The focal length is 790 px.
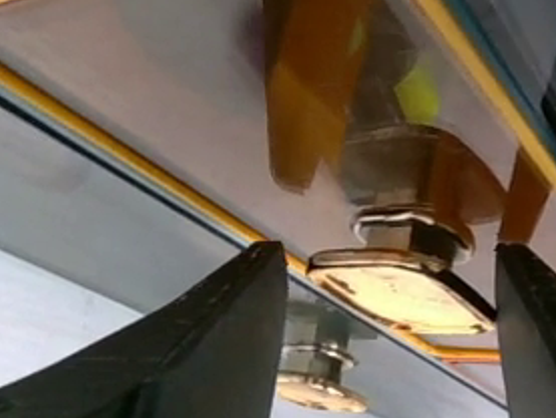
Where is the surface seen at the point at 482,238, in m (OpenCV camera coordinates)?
(0.036, 0.005, 0.134)

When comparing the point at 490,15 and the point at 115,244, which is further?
the point at 115,244

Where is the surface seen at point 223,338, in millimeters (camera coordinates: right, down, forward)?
(-7, 17, 109)

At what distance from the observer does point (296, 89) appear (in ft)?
0.332

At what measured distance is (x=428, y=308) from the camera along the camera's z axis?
0.148 metres

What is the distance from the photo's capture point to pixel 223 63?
100 mm

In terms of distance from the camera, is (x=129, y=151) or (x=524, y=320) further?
(x=129, y=151)

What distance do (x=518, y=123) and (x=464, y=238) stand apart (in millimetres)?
38

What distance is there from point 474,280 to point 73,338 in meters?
0.124

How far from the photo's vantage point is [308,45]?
9.1 cm

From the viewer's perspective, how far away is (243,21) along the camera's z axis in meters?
0.091

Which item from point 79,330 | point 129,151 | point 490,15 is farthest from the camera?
point 79,330

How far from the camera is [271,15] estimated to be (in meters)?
0.088

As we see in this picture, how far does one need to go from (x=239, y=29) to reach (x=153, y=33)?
0.041ft

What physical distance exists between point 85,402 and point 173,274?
0.118 metres

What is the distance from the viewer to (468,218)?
0.128 metres

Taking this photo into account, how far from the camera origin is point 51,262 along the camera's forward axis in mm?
213

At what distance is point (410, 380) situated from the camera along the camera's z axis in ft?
0.881

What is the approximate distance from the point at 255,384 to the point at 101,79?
52 mm

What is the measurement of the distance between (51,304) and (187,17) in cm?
14.9

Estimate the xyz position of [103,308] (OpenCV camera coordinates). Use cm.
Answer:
(-4.9, 2.8, 23.9)

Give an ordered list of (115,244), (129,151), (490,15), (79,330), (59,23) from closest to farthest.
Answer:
(490,15), (59,23), (129,151), (115,244), (79,330)
